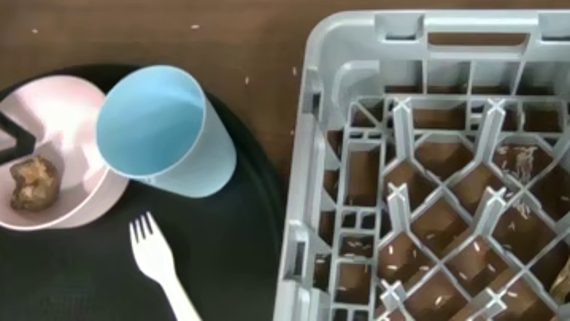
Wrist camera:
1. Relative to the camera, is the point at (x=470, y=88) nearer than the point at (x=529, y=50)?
no
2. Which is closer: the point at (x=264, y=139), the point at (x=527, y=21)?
the point at (x=527, y=21)
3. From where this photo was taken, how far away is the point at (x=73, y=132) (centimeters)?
44.3 cm
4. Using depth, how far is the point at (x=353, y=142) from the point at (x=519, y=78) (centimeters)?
12.4 cm
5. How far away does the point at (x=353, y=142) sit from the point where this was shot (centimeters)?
37.8 cm
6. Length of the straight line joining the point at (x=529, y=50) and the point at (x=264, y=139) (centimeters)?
20.4 cm
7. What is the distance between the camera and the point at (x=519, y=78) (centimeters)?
34.0 cm
